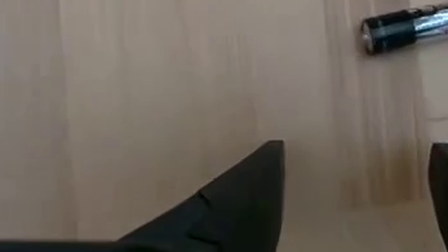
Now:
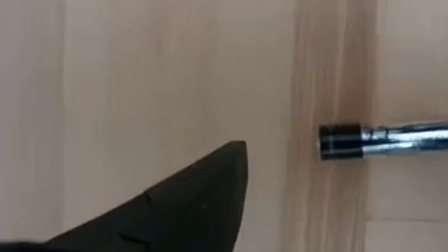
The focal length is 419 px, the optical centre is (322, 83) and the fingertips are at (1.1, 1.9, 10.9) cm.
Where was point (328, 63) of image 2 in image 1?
out of view
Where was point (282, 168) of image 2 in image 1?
[326, 75]
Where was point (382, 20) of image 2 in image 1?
out of view
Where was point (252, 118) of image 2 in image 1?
[286, 26]
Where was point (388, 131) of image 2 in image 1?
[439, 10]
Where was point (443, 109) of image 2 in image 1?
out of view
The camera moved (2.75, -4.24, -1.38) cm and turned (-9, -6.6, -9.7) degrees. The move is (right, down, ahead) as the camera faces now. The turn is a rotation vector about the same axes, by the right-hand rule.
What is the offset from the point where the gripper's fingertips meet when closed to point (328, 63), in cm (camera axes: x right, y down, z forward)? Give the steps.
Same point in image 1: out of view, so can't triangulate
Estimated depth: about 12.0 cm
Right of the camera = (x - centre x) * depth / focal length = (328 - 322) * 12.0 / 419 = 0.2 cm
Down from the camera = (y - centre y) * depth / focal length = (63 - 83) * 12.0 / 419 = -0.6 cm
Offset = (right, down, depth) - fingertips = (0.2, -0.6, 12.0) - (1.1, 1.9, 10.9) = (-0.9, -2.5, 1.1) cm
Would the fingertips close on that exact spot? no
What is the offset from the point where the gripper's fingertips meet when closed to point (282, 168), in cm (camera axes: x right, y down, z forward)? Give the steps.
Same point in image 1: (326, 75)
Lens distortion: small
Without the rotation = (326, 75) rotated by (9, 6.6, 9.7) degrees = (382, 13)
Shift in y = 13 - 168 = -155 px
Pixels from centre = 13 - 83 = -70 px
Depth = (focal length * move down - pixels from centre * move ahead) / shift = (419 * (-4.24) - (-70) * (-1.38)) / (-155) = (-1776.56 - 96.6) / (-155) = -1873.16 / (-155) = 12.1 cm
Right of the camera = (x - centre x) * depth / focal length = (282 - 322) * 12.1 / 419 = -1.2 cm
Down from the camera = (y - centre y) * depth / focal length = (168 - 83) * 12.1 / 419 = 2.5 cm
Offset = (right, down, depth) - fingertips = (-1.2, 2.5, 12.1) - (1.1, 1.9, 10.9) = (-2.3, 0.6, 1.2) cm
Would the fingertips close on that exact spot? maybe
